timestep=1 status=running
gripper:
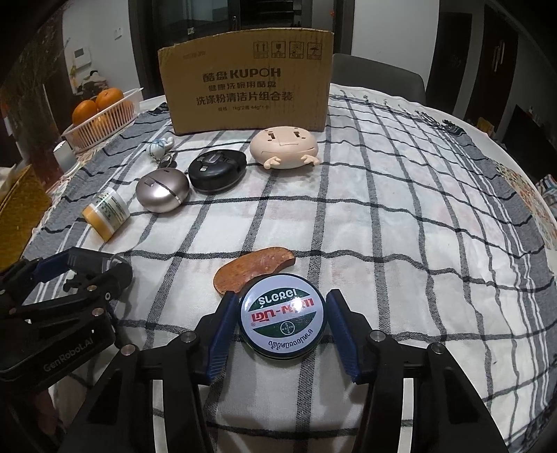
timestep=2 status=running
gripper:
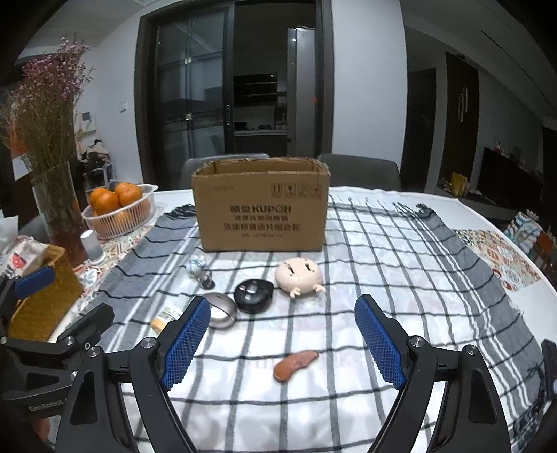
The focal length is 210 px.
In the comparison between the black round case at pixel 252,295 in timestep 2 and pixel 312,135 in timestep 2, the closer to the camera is the black round case at pixel 252,295 in timestep 2.
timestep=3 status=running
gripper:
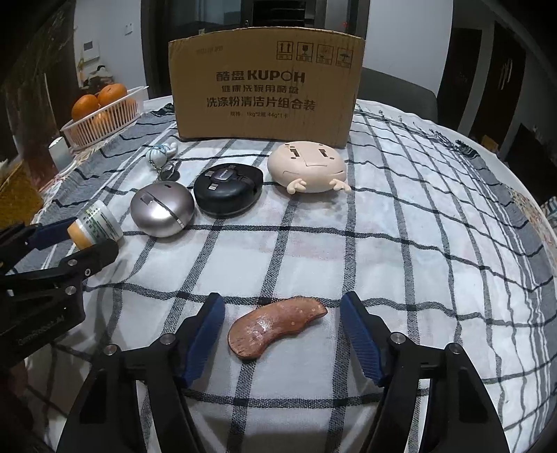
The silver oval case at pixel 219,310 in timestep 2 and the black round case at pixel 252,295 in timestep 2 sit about 2.0 inches from each other.
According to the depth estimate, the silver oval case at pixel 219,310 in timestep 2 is 9.9 inches from the camera.
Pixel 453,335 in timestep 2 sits 8.5 inches from the camera.
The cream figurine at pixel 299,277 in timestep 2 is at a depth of 11.6 inches.
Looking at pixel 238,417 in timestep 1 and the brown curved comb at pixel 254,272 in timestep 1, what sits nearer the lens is pixel 238,417 in timestep 1.
